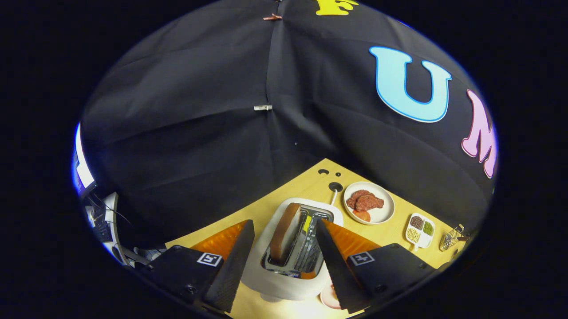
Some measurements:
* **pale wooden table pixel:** (306,181)
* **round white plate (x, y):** (385,216)
